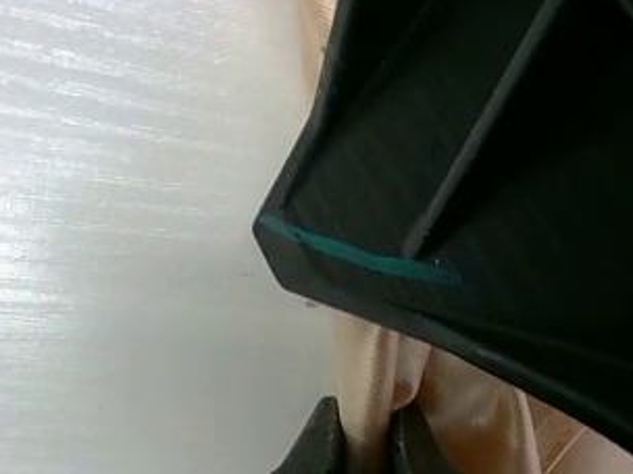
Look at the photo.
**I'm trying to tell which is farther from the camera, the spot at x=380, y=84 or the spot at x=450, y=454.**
spot at x=450, y=454

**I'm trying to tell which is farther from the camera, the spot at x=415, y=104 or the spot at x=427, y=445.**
spot at x=427, y=445

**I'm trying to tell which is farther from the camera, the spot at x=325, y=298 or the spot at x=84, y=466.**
spot at x=84, y=466

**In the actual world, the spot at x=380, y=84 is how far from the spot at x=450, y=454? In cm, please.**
7.6

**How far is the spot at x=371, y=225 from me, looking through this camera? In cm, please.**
10.4

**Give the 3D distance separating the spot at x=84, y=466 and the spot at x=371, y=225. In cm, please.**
7.8

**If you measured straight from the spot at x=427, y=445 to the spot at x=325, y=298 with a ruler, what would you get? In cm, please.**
2.8

